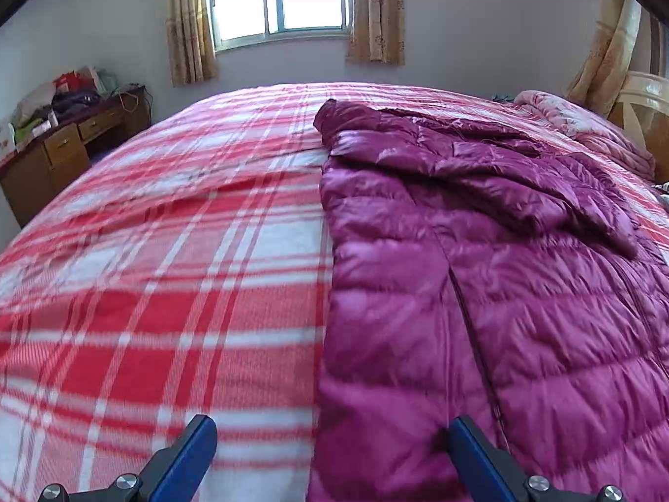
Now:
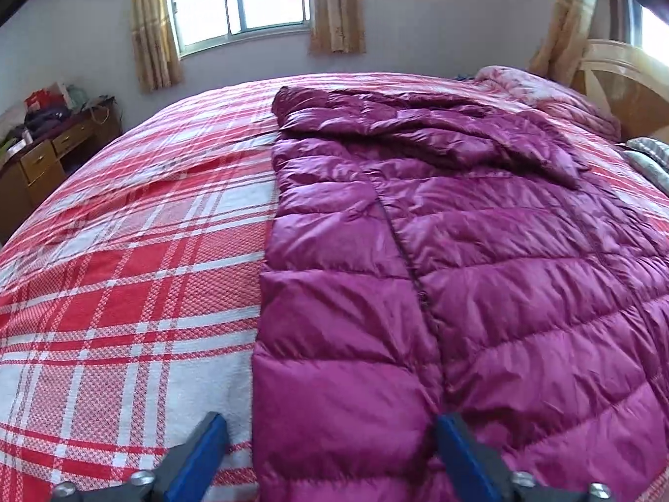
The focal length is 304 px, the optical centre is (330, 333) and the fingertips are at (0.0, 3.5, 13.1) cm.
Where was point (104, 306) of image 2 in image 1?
[116, 372]
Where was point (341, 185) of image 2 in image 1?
[408, 246]
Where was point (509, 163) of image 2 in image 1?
[578, 228]
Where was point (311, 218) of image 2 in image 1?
[381, 302]
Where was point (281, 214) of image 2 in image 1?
[341, 284]
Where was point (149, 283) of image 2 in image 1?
[171, 353]
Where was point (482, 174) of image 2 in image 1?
[553, 243]
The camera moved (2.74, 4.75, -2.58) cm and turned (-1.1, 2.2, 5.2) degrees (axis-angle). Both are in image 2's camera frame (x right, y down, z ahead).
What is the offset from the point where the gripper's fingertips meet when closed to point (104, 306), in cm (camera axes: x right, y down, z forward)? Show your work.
Same point in image 1: (116, 372)
Lens distortion: too large to triangulate
Depth by eye ≈ 16.2 cm
Right of the camera ≈ -15.2 cm
Down from the camera ≈ -1.8 cm
Offset = (right, down, depth) - fingertips = (-15.2, -1.8, 16.2) - (0.0, 3.5, 13.1) = (-15.2, -5.3, 3.1) cm
Between the fingers? no
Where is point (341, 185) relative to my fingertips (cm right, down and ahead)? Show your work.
Same point in image 1: (408, 246)
Lens distortion: too large to triangulate
Depth by eye ≈ 18.8 cm
Right of the camera ≈ 0.8 cm
Down from the camera ≈ -10.0 cm
Offset = (right, down, depth) - fingertips = (0.8, -10.0, 18.8) - (0.0, 3.5, 13.1) = (0.8, -13.5, 5.7) cm
Between the fingers? no
